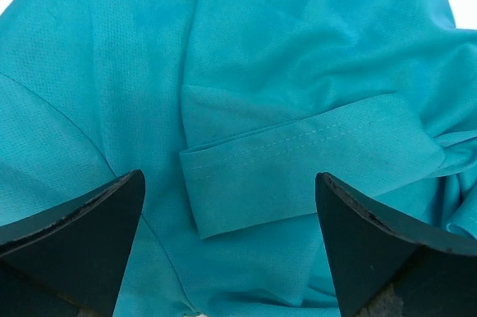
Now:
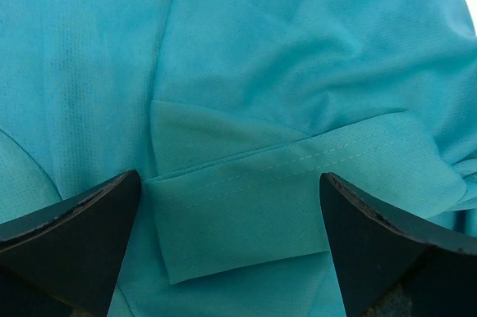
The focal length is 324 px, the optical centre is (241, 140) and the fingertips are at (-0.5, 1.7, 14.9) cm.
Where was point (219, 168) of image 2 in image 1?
[238, 142]
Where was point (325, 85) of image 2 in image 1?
[327, 71]
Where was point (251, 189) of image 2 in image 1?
[266, 159]
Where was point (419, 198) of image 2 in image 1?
[405, 165]
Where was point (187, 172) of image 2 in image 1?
[211, 146]
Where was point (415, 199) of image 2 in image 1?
[402, 165]
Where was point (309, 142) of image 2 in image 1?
[314, 119]
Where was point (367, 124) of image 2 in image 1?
[362, 103]
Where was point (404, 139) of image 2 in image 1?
[393, 116]
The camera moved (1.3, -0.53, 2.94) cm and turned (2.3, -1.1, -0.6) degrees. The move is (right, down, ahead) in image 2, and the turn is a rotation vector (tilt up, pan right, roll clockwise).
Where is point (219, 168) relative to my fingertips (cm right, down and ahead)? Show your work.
In image 1: (238, 142)
Lens distortion: small
Corrected for the turn = (238, 142) rotated by (-2.3, 1.1, 0.6) degrees = (244, 155)
Parallax in x = 244 - 219 = 25 px
Pixels from centre = 244 - 241 = 3 px
Depth = (focal length * move right - pixels from centre * move ahead) / parallax = (324 * 1.3 - 3 * 2.94) / 25 = (421.2 - 8.82) / 25 = 412.38 / 25 = 16.5 cm
Right of the camera = (x - centre x) * depth / focal length = (219 - 241) * 16.5 / 324 = -1.1 cm
Down from the camera = (y - centre y) * depth / focal length = (168 - 140) * 16.5 / 324 = 1.4 cm
From the fingertips = (right, down, depth) - fingertips = (-1.1, 1.4, 16.5) - (-0.5, 1.7, 14.9) = (-0.6, -0.3, 1.6) cm
Between the fingers? maybe
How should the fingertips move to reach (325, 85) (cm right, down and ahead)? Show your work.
In image 1: (327, 71)
Lens distortion: small
Corrected for the turn = (327, 71) rotated by (-2.3, 1.1, 0.6) degrees = (334, 85)
Parallax in x = 334 - 325 = 9 px, too small to triangulate
Depth ≈ 16.6 cm
Right of the camera = (x - centre x) * depth / focal length = (325 - 241) * 16.6 / 324 = 4.3 cm
Down from the camera = (y - centre y) * depth / focal length = (85 - 140) * 16.6 / 324 = -2.8 cm
From the fingertips = (right, down, depth) - fingertips = (4.3, -2.8, 16.6) - (-0.5, 1.7, 14.9) = (4.8, -4.5, 1.7) cm
Between the fingers? no
